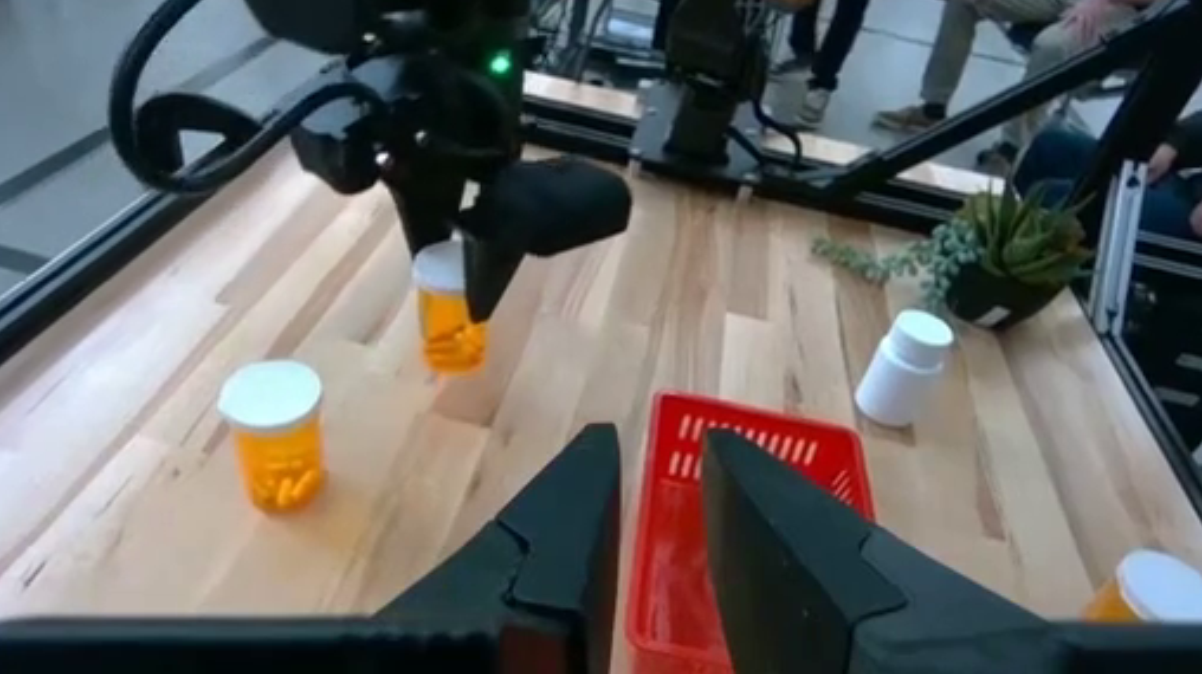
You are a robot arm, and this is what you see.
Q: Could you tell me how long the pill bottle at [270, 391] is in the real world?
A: Somewhere around 76 millimetres.
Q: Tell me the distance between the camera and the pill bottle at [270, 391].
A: That's 357 millimetres.
